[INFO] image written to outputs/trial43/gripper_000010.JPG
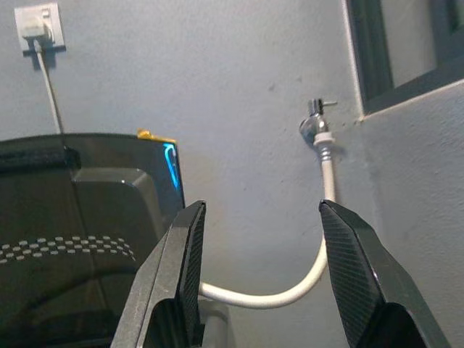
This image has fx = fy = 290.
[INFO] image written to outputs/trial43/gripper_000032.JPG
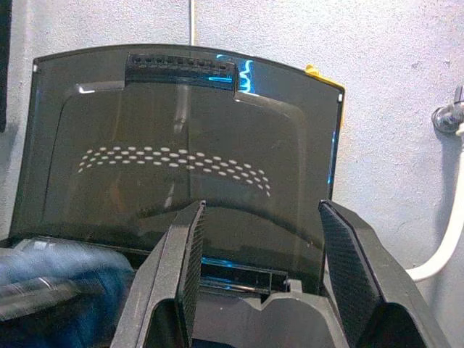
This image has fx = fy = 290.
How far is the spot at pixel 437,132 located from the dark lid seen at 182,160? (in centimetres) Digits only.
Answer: 48.5
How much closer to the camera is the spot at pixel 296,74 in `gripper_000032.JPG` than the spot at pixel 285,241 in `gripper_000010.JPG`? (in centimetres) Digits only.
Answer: 20.2
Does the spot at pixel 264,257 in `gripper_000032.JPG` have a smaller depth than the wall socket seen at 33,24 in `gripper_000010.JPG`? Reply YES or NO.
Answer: YES.
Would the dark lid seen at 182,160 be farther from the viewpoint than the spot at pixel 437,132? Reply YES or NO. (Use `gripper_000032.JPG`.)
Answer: NO.
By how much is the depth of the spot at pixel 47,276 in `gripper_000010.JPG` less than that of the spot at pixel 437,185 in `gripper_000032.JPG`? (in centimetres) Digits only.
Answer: 15.1
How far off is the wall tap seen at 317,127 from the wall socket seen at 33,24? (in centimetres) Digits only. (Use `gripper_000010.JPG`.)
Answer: 57.8
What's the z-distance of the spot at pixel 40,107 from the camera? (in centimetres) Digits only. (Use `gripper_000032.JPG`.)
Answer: 40.4
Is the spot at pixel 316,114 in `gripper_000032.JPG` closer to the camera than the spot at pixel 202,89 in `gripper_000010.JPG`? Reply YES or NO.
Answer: YES.
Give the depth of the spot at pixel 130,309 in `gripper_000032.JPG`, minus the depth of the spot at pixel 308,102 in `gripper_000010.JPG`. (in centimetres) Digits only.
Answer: -53.5
